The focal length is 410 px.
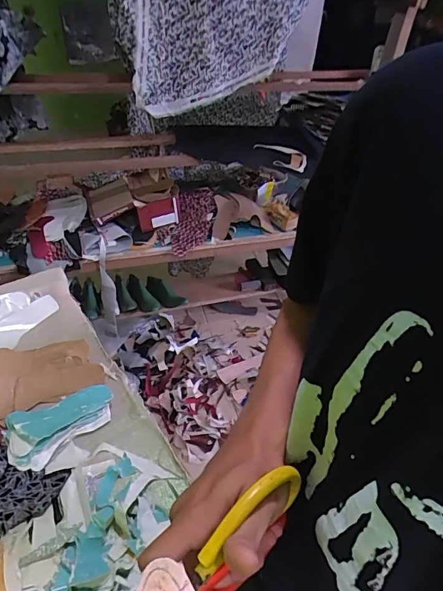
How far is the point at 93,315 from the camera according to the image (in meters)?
1.631

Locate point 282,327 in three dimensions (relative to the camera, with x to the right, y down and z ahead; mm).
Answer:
(63, 34, 429)

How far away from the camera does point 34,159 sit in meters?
1.225

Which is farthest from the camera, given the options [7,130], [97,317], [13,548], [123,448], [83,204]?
[97,317]

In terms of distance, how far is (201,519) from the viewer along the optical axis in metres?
0.279

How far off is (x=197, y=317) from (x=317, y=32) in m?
1.493

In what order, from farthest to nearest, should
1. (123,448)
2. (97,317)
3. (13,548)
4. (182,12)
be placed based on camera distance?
(97,317) > (182,12) > (123,448) > (13,548)

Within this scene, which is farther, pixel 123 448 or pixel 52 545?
pixel 123 448

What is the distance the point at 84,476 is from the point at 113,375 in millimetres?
210

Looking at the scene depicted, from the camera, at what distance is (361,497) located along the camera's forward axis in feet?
0.858

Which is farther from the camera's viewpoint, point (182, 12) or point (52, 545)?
point (182, 12)

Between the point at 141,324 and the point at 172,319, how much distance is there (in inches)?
5.88

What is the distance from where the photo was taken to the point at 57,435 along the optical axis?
2.271ft

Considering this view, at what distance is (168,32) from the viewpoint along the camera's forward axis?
1.049 meters

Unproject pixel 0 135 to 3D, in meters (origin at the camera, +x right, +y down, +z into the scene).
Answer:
(-0.662, -0.477, 1.228)

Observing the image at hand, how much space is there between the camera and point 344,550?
0.265m

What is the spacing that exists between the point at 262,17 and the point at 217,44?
0.431 ft

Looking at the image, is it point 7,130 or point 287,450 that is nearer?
point 287,450

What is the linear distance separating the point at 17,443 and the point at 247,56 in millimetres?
1094

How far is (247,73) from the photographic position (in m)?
1.176

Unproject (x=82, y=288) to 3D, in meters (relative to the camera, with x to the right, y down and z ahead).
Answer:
(-0.589, -0.026, 1.727)

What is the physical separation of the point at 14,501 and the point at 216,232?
102.5cm

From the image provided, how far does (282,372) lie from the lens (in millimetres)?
383
